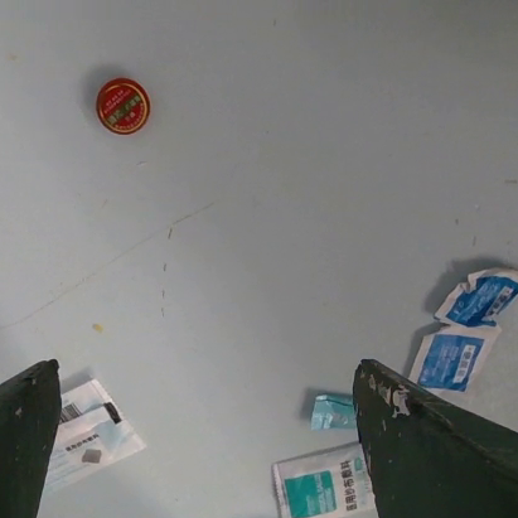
Would the robot find the tin at (122, 103) narrow enough for its fingers, which open to 50 millimeters? (yes/no)
Answer:
yes
which way must the tin at (122, 103) travel sideways to end up centred in the photo?
Answer:
right
